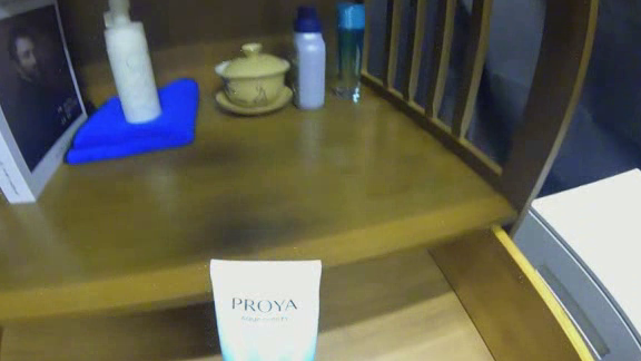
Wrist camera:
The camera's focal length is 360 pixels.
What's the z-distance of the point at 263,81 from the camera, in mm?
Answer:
Approximately 362 mm.
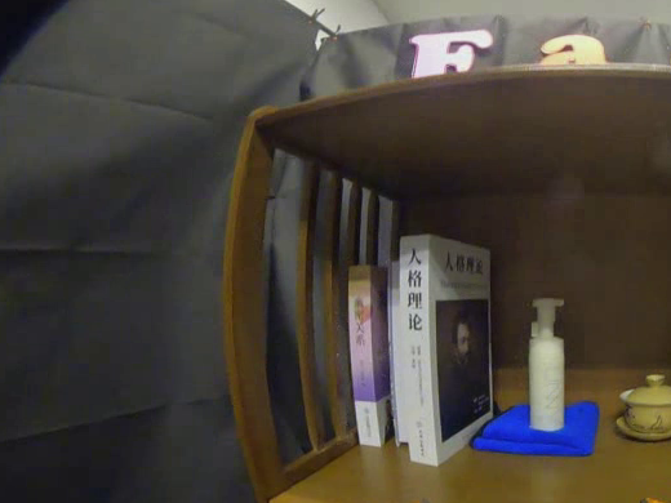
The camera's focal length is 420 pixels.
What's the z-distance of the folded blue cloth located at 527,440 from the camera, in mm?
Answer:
Approximately 369 mm.
